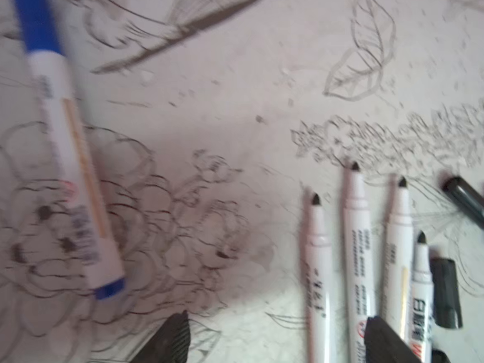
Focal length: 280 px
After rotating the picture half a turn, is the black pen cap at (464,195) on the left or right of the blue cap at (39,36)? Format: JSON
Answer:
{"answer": "left"}
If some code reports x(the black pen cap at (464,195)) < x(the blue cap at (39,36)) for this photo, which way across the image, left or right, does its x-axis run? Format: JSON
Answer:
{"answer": "left"}
